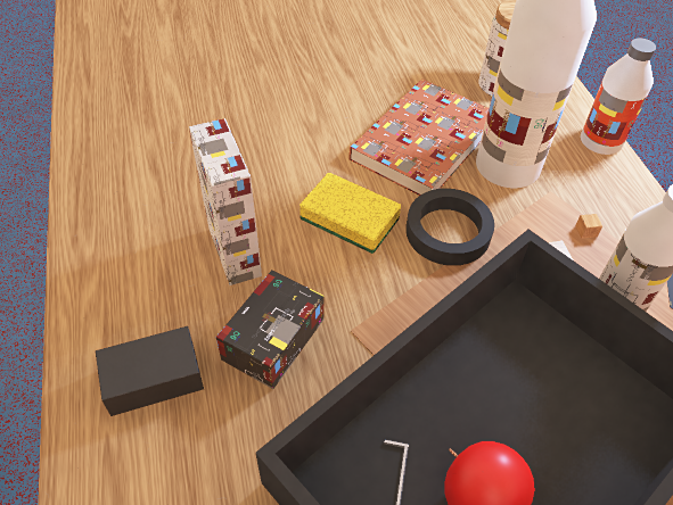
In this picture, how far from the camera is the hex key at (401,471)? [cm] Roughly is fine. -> 62 cm from the camera.
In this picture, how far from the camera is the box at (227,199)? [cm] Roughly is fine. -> 66 cm from the camera.
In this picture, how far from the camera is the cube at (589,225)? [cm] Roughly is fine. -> 80 cm from the camera.
